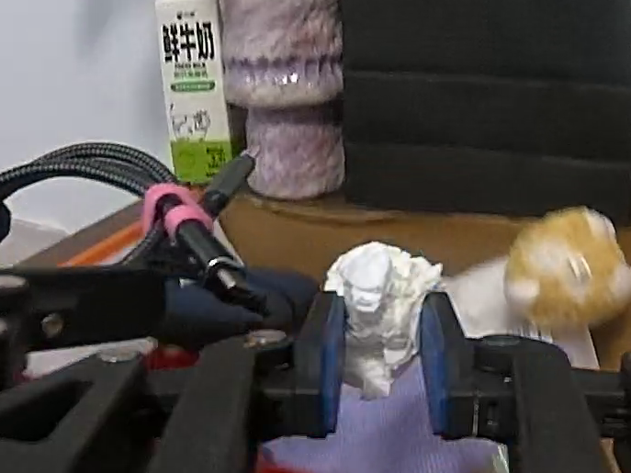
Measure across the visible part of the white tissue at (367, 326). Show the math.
Physical size ≈ 3.3 cm
Edges: (348, 383), (394, 247)
Size in pixels = √((394 − 348)² + (383 − 247)²) = 144 px
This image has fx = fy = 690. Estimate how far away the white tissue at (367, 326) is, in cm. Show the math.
Distance from the camera = focal length × physical size ÷ size in pixels = 690 × 3.3 ÷ 144 = 15.8 cm
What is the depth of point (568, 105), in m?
0.531
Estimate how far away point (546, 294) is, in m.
0.297
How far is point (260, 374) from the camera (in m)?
0.093
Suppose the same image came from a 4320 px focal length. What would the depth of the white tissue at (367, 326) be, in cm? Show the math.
Distance from the camera = focal length × physical size ÷ size in pixels = 4320 × 3.3 ÷ 144 = 99.0 cm
